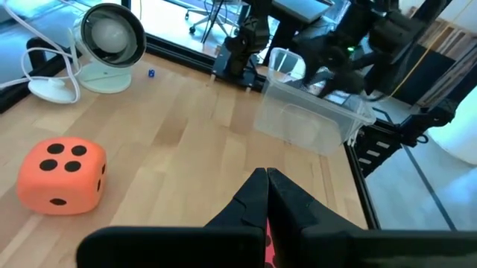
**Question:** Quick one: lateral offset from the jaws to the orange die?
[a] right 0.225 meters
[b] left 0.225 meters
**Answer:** [b] left 0.225 meters

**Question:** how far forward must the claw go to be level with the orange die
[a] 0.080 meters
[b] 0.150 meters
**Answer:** [b] 0.150 meters

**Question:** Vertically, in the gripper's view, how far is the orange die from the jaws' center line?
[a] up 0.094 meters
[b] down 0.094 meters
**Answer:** [b] down 0.094 meters

